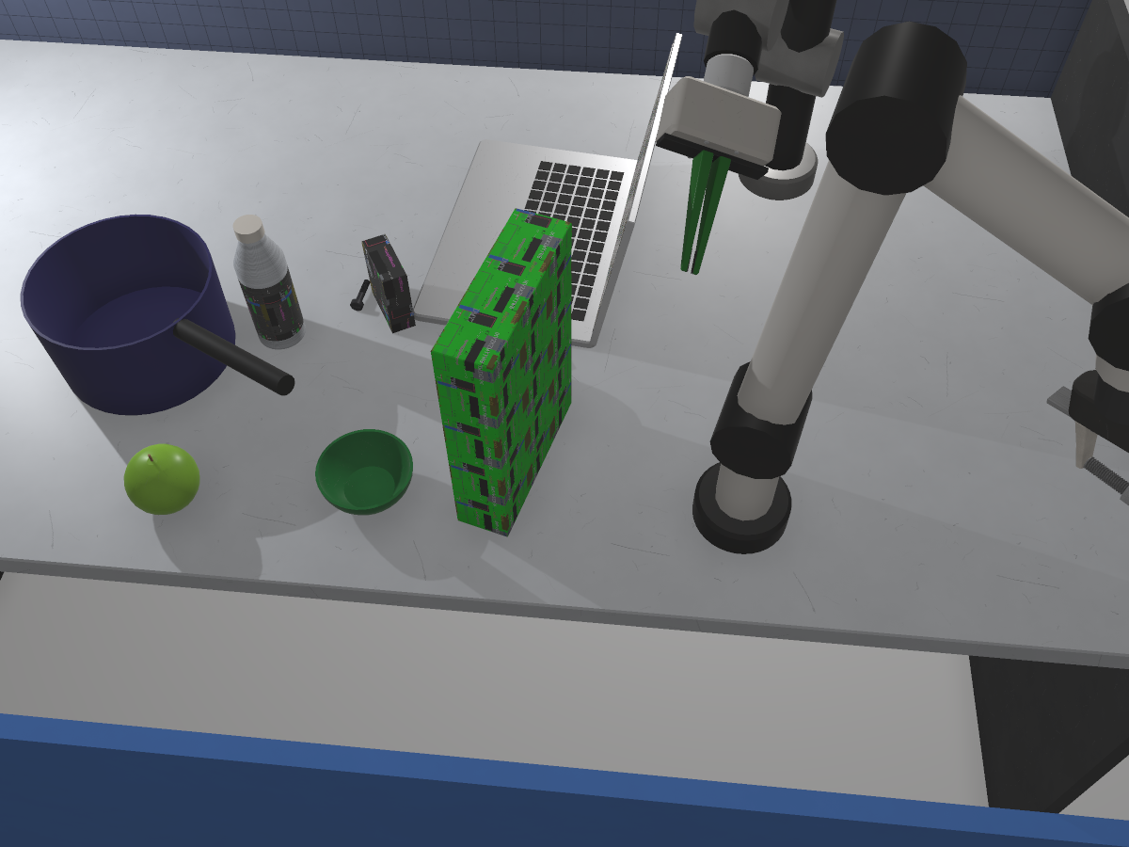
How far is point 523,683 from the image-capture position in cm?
166.6

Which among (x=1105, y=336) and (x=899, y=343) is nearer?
(x=1105, y=336)

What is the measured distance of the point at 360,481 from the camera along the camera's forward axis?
114.1 centimetres

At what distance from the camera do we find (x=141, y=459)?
108.4 centimetres

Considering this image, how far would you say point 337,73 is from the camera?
156.0 cm

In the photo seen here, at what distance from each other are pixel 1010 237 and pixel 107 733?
772 mm

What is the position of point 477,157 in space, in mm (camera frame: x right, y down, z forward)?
(-115, -351, 1433)

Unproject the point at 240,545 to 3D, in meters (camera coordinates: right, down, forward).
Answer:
(-0.329, 0.123, 1.101)

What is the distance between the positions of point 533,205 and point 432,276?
17.1cm

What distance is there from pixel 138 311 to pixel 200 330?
0.221m

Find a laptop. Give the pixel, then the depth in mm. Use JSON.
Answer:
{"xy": [550, 193], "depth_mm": 1390}

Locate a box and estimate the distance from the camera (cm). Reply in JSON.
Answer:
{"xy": [389, 283], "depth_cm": 120.4}

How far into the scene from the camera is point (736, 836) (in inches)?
35.05

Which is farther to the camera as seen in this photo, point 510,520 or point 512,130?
point 512,130

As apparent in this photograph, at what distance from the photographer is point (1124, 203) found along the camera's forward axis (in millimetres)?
1258

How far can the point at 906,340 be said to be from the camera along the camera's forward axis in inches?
49.53

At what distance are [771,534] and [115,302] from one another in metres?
0.812

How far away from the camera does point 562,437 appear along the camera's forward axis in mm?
1179

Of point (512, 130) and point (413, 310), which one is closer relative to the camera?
point (413, 310)
